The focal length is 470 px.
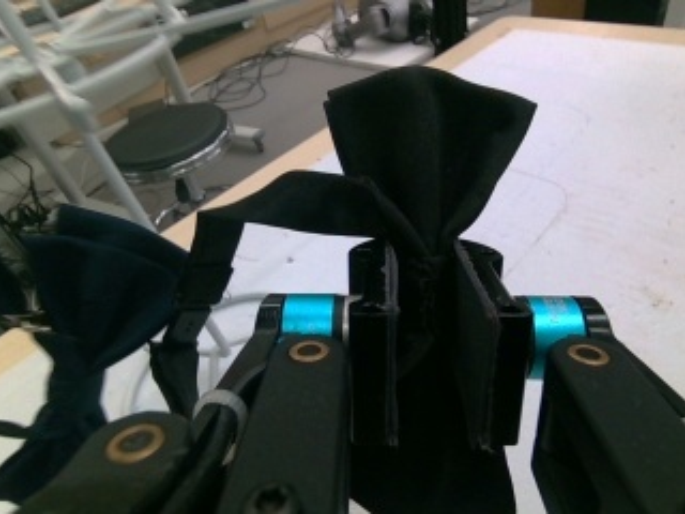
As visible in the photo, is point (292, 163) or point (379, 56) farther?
point (379, 56)

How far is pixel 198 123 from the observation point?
1.164 m

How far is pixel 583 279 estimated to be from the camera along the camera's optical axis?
0.302 meters

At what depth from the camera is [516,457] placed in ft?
0.750

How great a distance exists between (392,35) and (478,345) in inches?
100.27

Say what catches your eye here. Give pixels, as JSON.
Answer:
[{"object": "dangling strap", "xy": [277, 210]}, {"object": "black fabric bow tie", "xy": [427, 161]}]

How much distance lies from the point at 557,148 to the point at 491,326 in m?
0.401

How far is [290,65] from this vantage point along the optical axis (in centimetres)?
256.5

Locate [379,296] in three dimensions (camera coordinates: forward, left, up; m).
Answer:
(0.081, -0.007, -0.007)

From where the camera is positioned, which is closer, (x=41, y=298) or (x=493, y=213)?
(x=41, y=298)

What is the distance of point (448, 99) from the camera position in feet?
0.289

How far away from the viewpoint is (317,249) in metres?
0.380

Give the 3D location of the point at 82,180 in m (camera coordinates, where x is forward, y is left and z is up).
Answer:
(1.903, 1.020, 0.300)

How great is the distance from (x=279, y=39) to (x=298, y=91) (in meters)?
0.707

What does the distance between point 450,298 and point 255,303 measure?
0.272 meters

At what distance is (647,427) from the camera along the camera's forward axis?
2.09 inches

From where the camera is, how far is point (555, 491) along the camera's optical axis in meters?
0.066

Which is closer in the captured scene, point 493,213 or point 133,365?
point 133,365
